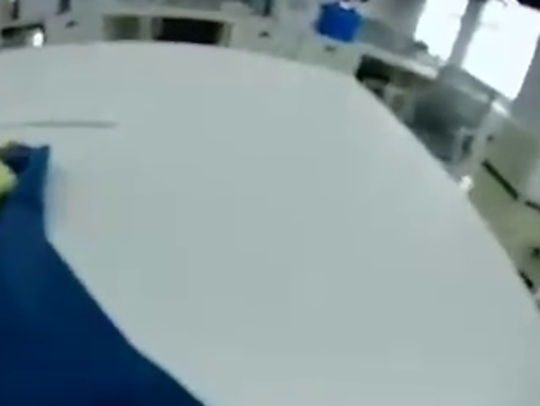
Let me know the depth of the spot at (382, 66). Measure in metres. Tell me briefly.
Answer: 2.941 meters.
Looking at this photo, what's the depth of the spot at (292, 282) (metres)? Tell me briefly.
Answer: 0.227 meters, roughly.
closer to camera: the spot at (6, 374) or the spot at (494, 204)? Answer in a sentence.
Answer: The spot at (6, 374) is closer to the camera.
